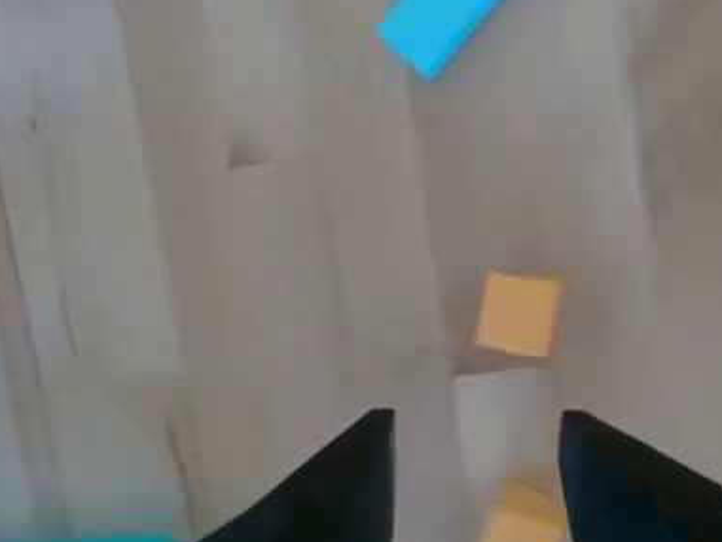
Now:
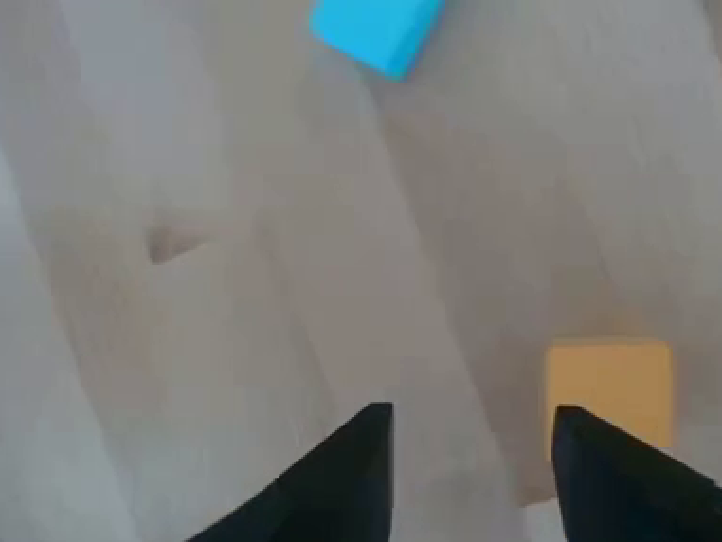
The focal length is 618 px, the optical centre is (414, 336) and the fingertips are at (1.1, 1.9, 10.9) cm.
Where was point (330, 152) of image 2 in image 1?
[373, 119]
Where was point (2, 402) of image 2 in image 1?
[94, 250]
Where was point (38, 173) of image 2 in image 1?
[150, 80]
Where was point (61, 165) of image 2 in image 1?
[169, 78]
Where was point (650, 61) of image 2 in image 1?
[589, 102]
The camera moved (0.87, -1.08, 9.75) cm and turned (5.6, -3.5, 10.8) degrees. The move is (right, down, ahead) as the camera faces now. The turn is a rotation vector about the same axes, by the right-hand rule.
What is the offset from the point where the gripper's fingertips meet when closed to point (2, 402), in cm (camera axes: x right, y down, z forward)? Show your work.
Match in image 1: (94, 250)
Lens distortion: small
Corrected for the turn = (94, 250) rotated by (-5.6, 3.5, -10.8) degrees = (137, 368)
Parallax in x = 137 − 2 = 135 px
Pixels from centre = 137 − 414 = -277 px
Depth = (focal length × move right − pixels from centre × move ahead) / parallax = (618 × 0.87 − (-277) × 9.75) / 135 = (537.66 − (-2700.75)) / 135 = 3238.41 / 135 = 24.0 cm
Right of the camera ≈ -16.2 cm
Down from the camera ≈ 2.6 cm
Offset = (right, down, depth) − fingertips = (-16.2, 2.6, 24.0) − (1.1, 1.9, 10.9) = (-17.3, 0.7, 13.1) cm
If I closed now, would that point be between the fingertips? no
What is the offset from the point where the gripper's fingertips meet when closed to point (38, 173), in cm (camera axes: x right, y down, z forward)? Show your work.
Match in image 1: (150, 80)
Lens distortion: small
Corrected for the turn = (150, 80) rotated by (-5.6, 3.5, -10.8) degrees = (166, 200)
Parallax in x = 166 − 38 = 128 px
Pixels from centre = 166 − 414 = -248 px
Depth = (focal length × move right − pixels from centre × move ahead) / parallax = (618 × 0.87 − (-248) × 9.75) / 128 = (537.66 − (-2418)) / 128 = 2955.66 / 128 = 23.1 cm
Right of the camera = (x − centre x) × depth / focal length = (38 − 414) × 23.1 / 618 = -14.1 cm
Down from the camera = (y − centre y) × depth / focal length = (173 − 336) × 23.1 / 618 = -6.1 cm
Offset = (right, down, depth) − fingertips = (-14.1, -6.1, 23.1) − (1.1, 1.9, 10.9) = (-15.2, -8.0, 12.2) cm
If I closed now, would that point be between the fingertips? no
